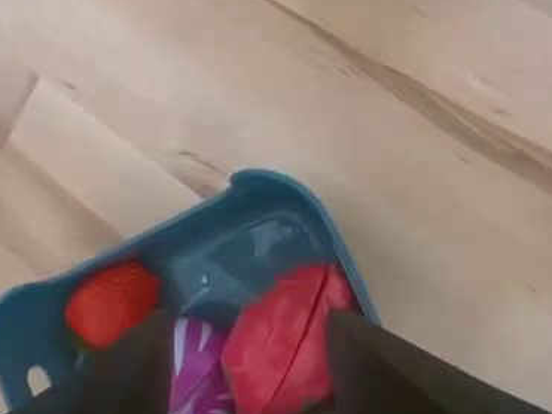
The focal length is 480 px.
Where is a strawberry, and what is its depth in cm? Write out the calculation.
Pixel: (110, 301)
Endpoints: (72, 329), (153, 274)
Size in the image = sqrt((153 - 72)^2 + (329 - 274)^2) = 98 px
True size: about 4.4 cm
Depth = focal length * true size / size in the image = 480 * 4.4 / 98 = 21.6 cm
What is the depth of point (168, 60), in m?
0.233
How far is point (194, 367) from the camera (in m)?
0.196
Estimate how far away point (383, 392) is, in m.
0.079
